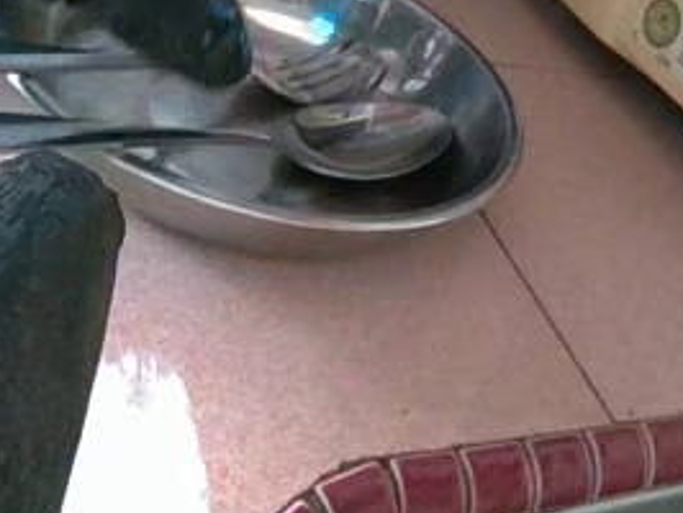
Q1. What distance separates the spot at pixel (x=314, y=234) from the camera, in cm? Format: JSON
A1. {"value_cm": 28}

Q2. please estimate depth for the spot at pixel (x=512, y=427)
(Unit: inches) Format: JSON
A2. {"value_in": 11}

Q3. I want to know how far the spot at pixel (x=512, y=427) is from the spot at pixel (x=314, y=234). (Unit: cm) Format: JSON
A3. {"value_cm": 7}

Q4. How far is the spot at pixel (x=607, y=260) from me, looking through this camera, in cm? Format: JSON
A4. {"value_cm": 34}

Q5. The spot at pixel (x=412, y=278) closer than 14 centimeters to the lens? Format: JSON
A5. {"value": false}

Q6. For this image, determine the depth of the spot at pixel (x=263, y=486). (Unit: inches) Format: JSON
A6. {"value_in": 9}

